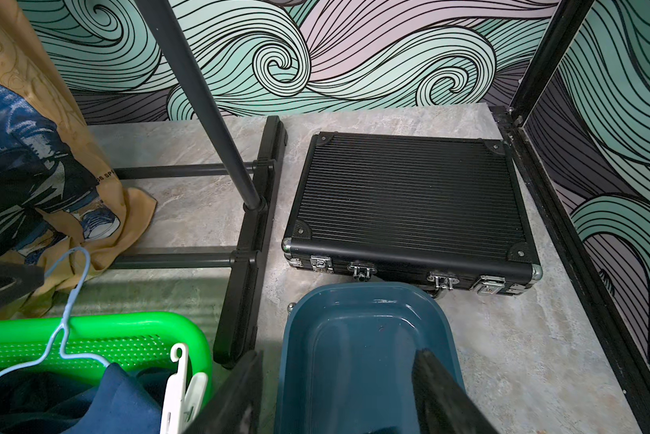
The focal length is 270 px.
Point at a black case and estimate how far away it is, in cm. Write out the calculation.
Location: (410, 205)
Edge pixels: (290, 210), (528, 221)
Size in pixels = sqrt((528 - 290)^2 + (221 - 210)^2) = 238 px
Real size ≈ 29.4 cm
Distance from the camera = focal length * real size / size in pixels = 270 * 29.4 / 238 = 33.4 cm
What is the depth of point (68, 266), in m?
0.358
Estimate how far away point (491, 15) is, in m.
0.429
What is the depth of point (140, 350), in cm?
27.7
